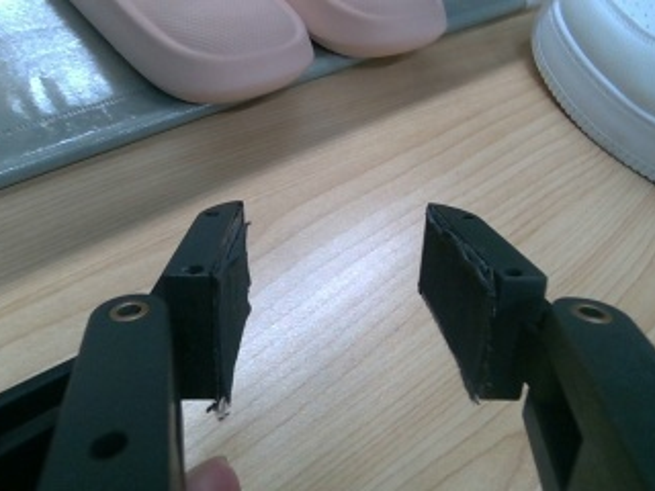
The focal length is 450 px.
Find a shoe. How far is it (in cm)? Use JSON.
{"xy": [363, 27], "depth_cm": 24.1}
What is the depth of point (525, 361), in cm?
8.1
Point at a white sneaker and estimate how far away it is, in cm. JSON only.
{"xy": [637, 56], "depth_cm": 25.2}
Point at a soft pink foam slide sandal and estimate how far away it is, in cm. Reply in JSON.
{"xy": [217, 50], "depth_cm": 20.1}
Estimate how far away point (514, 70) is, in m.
0.308
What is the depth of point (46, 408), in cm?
6.9
